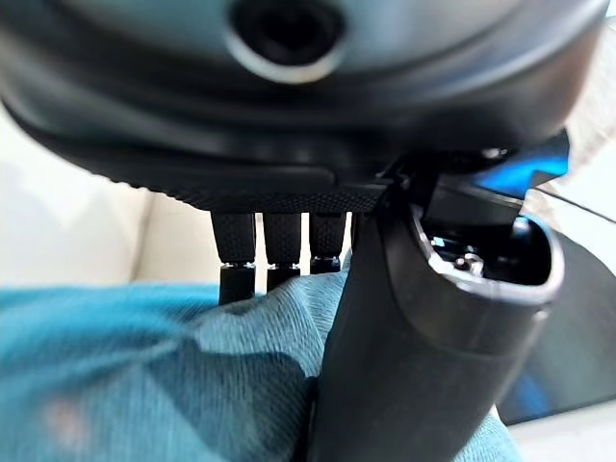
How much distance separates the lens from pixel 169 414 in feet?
0.303

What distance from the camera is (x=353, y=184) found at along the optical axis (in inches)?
2.59

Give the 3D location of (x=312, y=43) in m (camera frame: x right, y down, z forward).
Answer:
(-0.001, -0.029, 0.042)

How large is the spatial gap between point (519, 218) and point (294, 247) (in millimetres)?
86

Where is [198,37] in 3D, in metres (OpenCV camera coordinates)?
(-0.017, -0.029, 0.041)

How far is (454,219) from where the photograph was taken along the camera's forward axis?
6.3 cm

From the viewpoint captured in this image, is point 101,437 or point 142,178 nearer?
point 142,178

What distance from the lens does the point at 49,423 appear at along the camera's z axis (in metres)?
0.088

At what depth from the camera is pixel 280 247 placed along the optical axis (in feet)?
0.421

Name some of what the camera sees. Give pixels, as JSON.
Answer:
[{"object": "teal cloth", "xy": [145, 375]}]

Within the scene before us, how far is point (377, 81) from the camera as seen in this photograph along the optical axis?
1.76 inches

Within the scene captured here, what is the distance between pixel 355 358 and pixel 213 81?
6.4 cm

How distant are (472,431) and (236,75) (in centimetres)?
9.1

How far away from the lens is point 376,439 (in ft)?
0.242

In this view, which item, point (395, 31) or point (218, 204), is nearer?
point (395, 31)

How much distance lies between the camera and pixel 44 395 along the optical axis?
9.4 centimetres

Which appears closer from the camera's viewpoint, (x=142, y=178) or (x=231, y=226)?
(x=142, y=178)

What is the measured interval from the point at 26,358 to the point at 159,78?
0.122 meters
